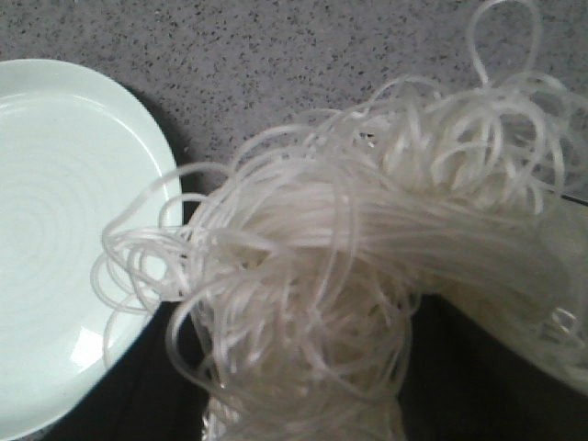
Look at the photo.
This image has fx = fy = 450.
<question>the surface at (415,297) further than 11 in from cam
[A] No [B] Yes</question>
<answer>A</answer>
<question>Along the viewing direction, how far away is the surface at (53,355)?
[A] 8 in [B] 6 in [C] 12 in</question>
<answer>A</answer>
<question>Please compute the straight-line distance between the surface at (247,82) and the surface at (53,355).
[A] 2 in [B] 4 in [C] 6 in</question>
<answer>C</answer>
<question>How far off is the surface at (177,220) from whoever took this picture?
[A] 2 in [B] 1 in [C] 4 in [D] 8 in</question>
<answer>D</answer>
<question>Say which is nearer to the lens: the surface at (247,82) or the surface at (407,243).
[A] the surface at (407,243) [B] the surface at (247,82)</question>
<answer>A</answer>
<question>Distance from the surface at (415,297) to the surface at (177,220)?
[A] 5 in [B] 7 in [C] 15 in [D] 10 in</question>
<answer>A</answer>
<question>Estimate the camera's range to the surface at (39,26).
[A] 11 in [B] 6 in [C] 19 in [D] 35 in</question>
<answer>A</answer>
